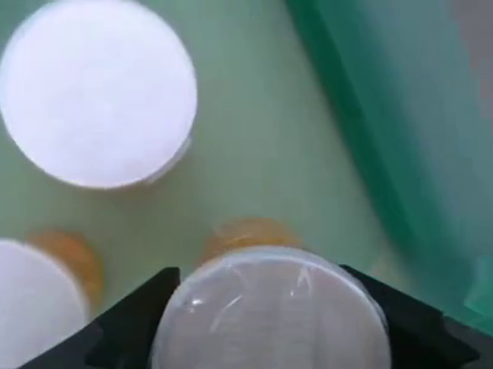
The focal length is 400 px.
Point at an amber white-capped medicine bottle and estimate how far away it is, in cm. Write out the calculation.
Pixel: (268, 348)
Edge pixels: (157, 330), (387, 330)
Span in the image = 387 - 157 = 230 px
Physical span ≈ 4.2 cm
Distance from the camera = focal length * physical span / span in the image = 400 * 4.2 / 230 = 7.3 cm
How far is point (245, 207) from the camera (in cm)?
17.0
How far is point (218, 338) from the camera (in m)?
0.072
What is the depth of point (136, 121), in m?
0.093
